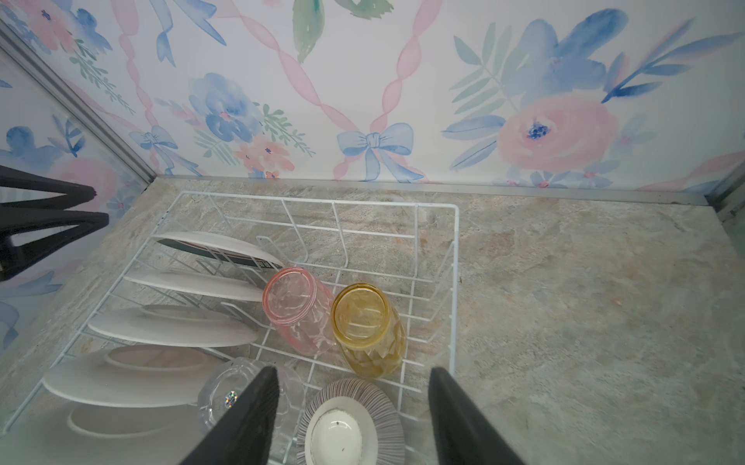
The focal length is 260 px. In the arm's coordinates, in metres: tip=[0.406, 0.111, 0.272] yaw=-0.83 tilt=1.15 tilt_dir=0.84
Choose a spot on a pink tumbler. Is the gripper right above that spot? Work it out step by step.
Pink tumbler: at (298, 299)
Spot straight below the gripper: (396, 426)
Error right in the image ≈ -0.090 m
Error up in the image ≈ 0.106 m
Image right, in the arm's axes = (cos(yaw), sin(yaw)) = (cos(-0.83), sin(-0.83)) = (0.675, -0.738)
Image up, in the arm's axes = (-sin(yaw), cos(yaw)) = (0.738, 0.675)
Move = error right × image right + error up × image up = -0.090 × (0.675, -0.738) + 0.106 × (0.738, 0.675) = (0.017, 0.138) m
Target = tip + move = (0.406, 0.111) + (0.017, 0.138) = (0.423, 0.249) m
Length of the move = √(0.017² + 0.138²) = 0.139 m
Lined up (within 0.02 m)? 0.139 ≥ 0.02, so no
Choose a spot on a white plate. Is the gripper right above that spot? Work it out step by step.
White plate: at (167, 325)
Spot straight below the gripper: (396, 426)
Error right in the image ≈ -0.225 m
Error up in the image ≈ 0.083 m
Image right, in the arm's axes = (cos(yaw), sin(yaw)) = (cos(-0.83), sin(-0.83)) = (0.675, -0.738)
Image up, in the arm's axes = (-sin(yaw), cos(yaw)) = (0.738, 0.675)
Move = error right × image right + error up × image up = -0.225 × (0.675, -0.738) + 0.083 × (0.738, 0.675) = (-0.091, 0.222) m
Target = tip + move = (0.406, 0.111) + (-0.091, 0.222) = (0.315, 0.333) m
Length of the move = √((-0.091)² + 0.222²) = 0.240 m
Lined up (within 0.02 m)? 0.240 ≥ 0.02, so no
